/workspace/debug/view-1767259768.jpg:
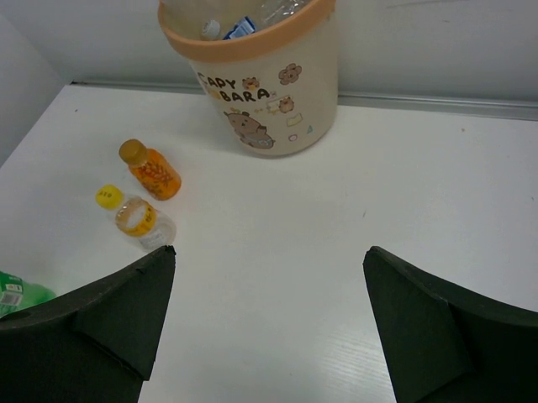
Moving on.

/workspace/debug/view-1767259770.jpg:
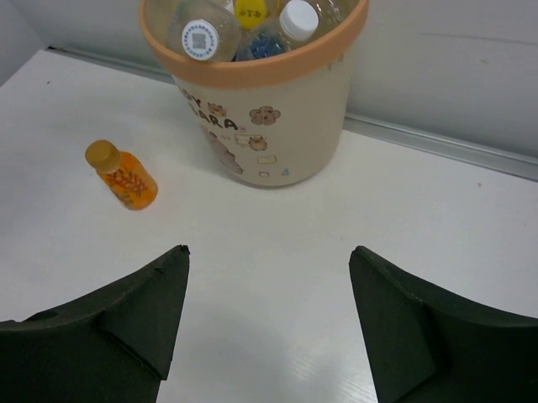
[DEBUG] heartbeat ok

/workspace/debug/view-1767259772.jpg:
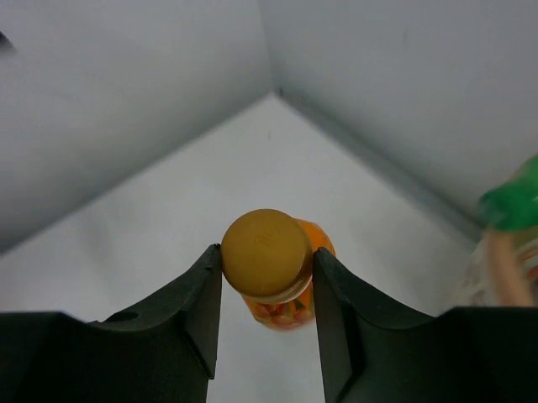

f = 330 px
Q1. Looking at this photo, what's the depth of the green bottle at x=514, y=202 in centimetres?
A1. roughly 25.0 cm

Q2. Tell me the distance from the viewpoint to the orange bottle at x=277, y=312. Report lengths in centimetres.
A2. roughly 22.4 cm

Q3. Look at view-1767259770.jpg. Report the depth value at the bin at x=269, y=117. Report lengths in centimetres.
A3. roughly 36.0 cm

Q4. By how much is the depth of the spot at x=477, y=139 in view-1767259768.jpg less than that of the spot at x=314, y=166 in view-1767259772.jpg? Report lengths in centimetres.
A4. 11.9 cm

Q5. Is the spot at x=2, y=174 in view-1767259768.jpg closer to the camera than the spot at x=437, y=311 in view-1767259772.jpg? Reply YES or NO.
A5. NO

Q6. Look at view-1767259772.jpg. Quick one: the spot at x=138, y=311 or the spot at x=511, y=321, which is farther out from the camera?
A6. the spot at x=138, y=311

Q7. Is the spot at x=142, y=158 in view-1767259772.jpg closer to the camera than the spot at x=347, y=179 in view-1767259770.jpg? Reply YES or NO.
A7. NO

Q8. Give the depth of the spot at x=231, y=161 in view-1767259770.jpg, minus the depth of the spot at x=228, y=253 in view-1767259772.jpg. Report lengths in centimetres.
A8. 32.0 cm

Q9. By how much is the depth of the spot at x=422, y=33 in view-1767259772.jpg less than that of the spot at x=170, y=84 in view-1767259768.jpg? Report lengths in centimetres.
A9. 36.4 cm

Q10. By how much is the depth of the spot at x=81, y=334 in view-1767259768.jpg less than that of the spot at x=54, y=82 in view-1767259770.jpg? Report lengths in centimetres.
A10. 62.1 cm

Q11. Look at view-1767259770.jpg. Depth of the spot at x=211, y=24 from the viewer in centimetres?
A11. roughly 27.8 cm

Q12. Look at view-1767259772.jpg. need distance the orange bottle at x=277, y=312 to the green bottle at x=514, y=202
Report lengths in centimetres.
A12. roughly 19.9 cm

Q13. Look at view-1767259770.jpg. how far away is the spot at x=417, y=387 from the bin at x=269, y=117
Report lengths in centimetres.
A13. roughly 31.5 cm

